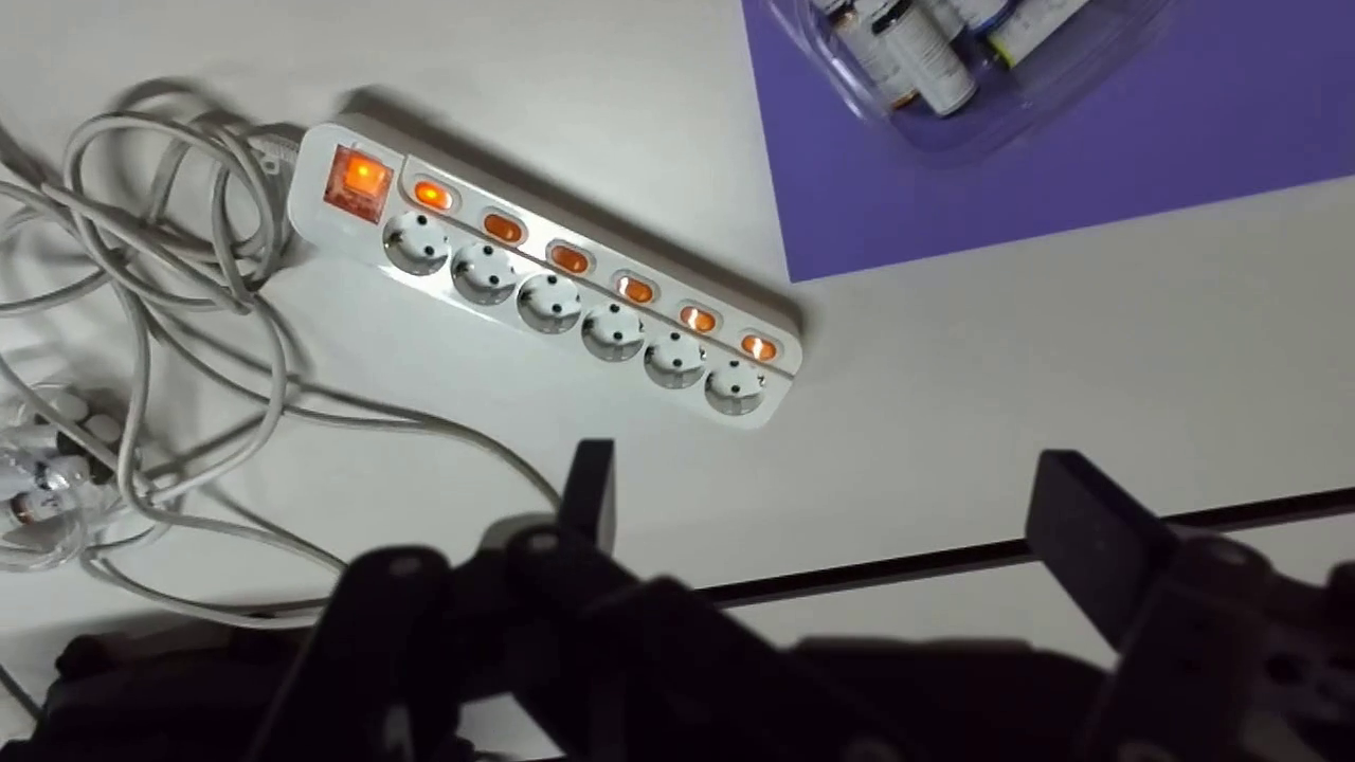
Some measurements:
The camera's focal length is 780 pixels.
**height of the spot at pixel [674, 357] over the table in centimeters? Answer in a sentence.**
Measured up from the table, the spot at pixel [674, 357] is at 2.9 centimetres.

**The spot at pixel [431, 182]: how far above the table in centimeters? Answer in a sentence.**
Measured up from the table, the spot at pixel [431, 182] is at 3.6 centimetres.

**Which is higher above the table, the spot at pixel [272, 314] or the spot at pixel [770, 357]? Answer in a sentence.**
Of the spot at pixel [272, 314] and the spot at pixel [770, 357], the spot at pixel [770, 357] is higher.

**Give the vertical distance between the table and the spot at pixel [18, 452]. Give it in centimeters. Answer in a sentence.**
Measured up from the table, the spot at pixel [18, 452] is at 6.5 centimetres.

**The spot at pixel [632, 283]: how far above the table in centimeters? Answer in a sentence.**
Relative to the table, the height of the spot at pixel [632, 283] is 3.3 centimetres.

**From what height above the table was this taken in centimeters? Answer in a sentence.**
The lens's height over the table is 47.4 centimetres.

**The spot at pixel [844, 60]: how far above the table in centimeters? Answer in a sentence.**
Relative to the table, the height of the spot at pixel [844, 60] is 1.8 centimetres.

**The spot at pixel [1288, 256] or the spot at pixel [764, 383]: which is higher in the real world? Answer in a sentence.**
Of the spot at pixel [1288, 256] and the spot at pixel [764, 383], the spot at pixel [764, 383] is higher.

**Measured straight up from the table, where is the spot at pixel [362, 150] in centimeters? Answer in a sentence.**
Relative to the table, the height of the spot at pixel [362, 150] is 3.8 centimetres.

